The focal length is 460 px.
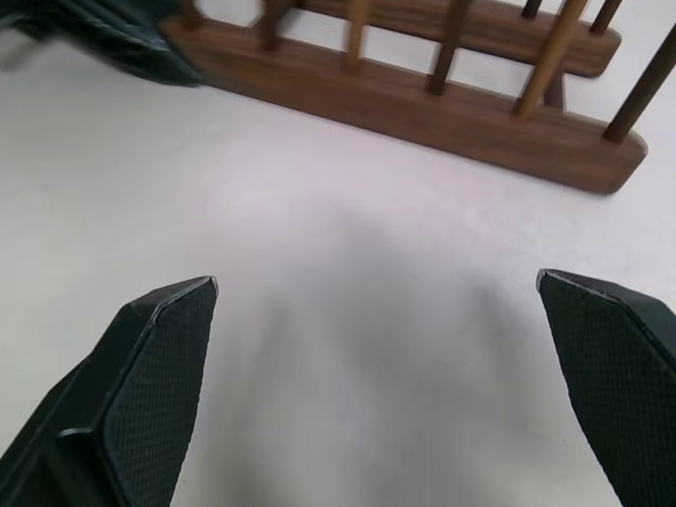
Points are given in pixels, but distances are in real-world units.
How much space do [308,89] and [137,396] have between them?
0.482 ft

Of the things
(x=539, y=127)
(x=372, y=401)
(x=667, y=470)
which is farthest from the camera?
(x=539, y=127)

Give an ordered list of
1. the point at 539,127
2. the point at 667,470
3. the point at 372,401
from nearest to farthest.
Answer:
1. the point at 667,470
2. the point at 372,401
3. the point at 539,127

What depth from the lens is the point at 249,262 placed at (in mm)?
142

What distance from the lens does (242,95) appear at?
0.20 meters

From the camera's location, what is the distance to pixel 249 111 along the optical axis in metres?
0.19

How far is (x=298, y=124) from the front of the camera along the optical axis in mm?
184

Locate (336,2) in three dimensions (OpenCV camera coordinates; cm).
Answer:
(-0.1, -12.7, 23.4)

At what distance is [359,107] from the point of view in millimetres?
181

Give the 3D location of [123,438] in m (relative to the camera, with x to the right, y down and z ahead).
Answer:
(-0.028, 0.025, 0.060)

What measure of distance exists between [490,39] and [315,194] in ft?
0.42

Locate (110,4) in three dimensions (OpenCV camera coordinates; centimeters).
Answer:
(-9.5, -10.4, 19.0)

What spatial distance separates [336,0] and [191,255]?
164mm

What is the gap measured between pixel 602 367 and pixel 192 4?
18.8cm

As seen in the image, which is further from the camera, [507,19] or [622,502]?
[507,19]

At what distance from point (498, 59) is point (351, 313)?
16.1 centimetres

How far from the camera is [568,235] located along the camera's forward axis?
161 millimetres

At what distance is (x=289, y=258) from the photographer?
14.5cm

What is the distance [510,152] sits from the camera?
0.571 ft

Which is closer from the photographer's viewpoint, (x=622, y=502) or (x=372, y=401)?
(x=622, y=502)

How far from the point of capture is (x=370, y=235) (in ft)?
0.50

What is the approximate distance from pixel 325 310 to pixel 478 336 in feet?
0.15

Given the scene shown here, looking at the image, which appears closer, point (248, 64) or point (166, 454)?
point (166, 454)
